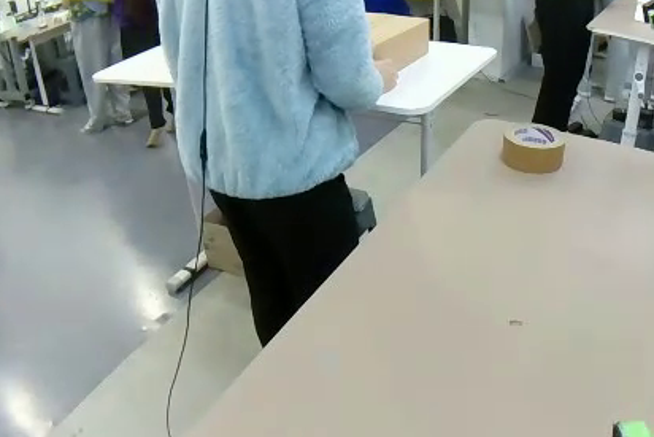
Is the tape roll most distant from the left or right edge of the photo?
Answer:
left
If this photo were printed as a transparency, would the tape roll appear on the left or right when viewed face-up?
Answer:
right
